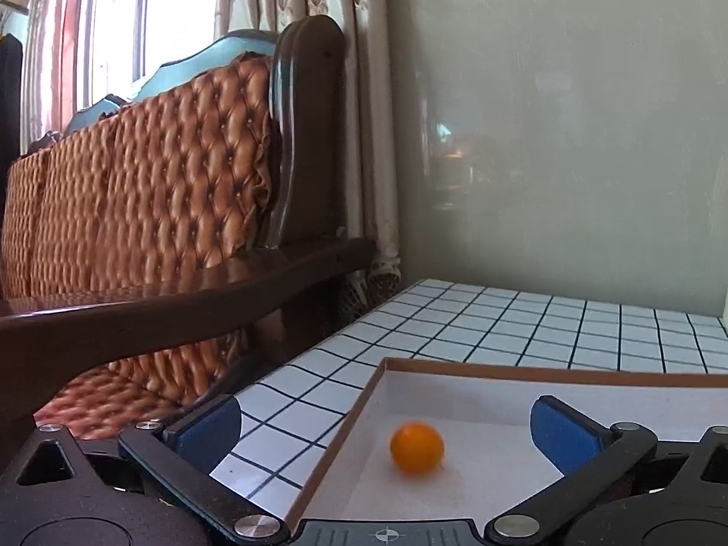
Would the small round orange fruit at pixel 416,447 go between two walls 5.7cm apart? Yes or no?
Yes
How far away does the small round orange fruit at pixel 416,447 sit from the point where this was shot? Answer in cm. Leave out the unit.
24.4
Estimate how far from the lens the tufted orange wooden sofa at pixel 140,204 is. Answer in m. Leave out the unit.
0.677
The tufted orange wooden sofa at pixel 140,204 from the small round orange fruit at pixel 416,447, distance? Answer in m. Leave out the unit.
0.669
